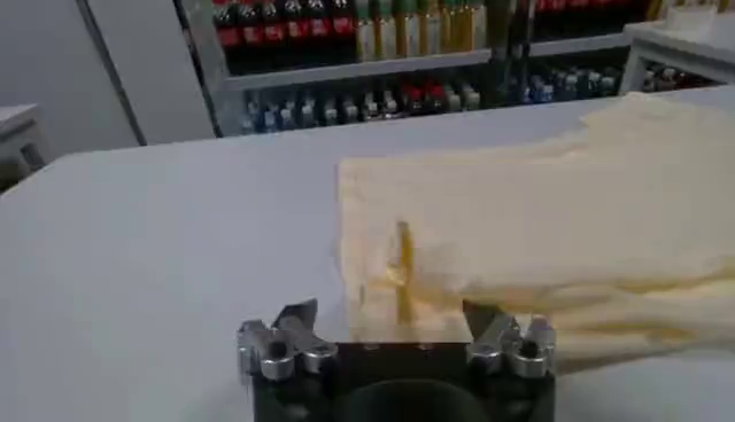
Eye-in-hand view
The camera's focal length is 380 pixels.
Could you estimate how much farther the spot at column 496, row 29 is from the camera than the spot at column 455, row 327? Answer: 93.0 cm.
Could you estimate how much farther the spot at column 354, row 133 is from the camera than the spot at column 137, row 338? Answer: 27.9 cm.
Could you estimate how much farther the spot at column 695, row 76 is from the camera than the spot at column 148, row 383? Answer: 107.3 cm.
